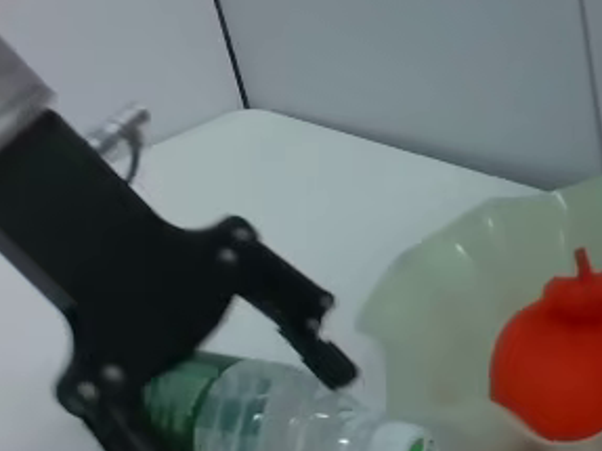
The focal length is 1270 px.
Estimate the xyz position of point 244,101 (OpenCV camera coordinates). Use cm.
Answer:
(-4.7, -10.4, 107.9)

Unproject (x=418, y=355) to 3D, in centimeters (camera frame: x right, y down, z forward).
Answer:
(5.3, 5.9, 57.2)

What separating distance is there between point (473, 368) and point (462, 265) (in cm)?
5.6

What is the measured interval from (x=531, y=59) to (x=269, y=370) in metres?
0.307

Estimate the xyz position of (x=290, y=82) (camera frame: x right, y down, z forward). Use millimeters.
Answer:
(-8, -113, 1010)

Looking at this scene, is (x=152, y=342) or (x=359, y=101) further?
(x=359, y=101)

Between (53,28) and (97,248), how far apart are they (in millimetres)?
518

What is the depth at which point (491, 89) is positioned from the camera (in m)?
0.806

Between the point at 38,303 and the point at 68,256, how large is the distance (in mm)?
332

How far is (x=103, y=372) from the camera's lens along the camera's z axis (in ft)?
1.633

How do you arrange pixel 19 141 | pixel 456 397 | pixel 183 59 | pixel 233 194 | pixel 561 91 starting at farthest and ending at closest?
pixel 183 59
pixel 233 194
pixel 561 91
pixel 456 397
pixel 19 141

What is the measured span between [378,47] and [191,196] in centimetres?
17.2

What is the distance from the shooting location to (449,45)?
32.41 inches

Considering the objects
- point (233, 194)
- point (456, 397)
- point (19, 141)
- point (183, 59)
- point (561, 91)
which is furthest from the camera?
point (183, 59)

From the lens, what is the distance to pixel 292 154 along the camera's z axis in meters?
0.955

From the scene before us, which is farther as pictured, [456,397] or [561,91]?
[561,91]

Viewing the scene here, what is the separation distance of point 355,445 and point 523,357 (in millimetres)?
79

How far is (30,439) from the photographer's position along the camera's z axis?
2.206ft

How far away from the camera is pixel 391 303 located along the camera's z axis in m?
0.589

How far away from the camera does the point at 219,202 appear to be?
2.961 feet

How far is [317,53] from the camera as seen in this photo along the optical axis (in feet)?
3.148

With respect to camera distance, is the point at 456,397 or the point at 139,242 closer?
the point at 139,242

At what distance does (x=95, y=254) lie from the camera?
50.0cm
